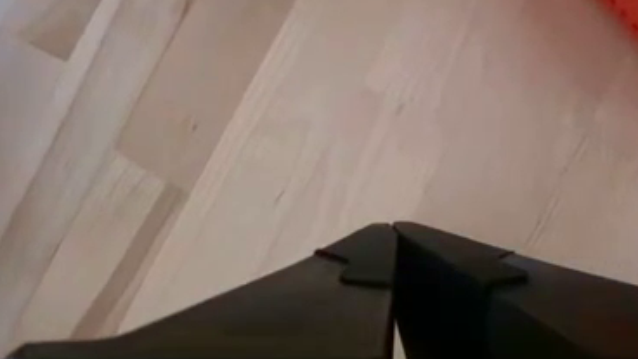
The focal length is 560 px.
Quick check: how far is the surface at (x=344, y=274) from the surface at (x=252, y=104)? 0.197 m
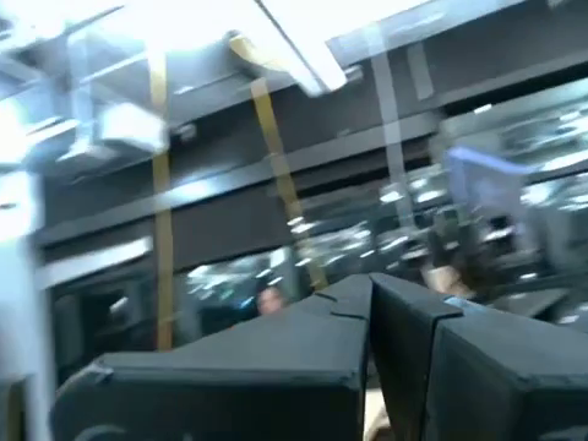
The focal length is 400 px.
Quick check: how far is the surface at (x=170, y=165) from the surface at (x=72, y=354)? 1.601 m
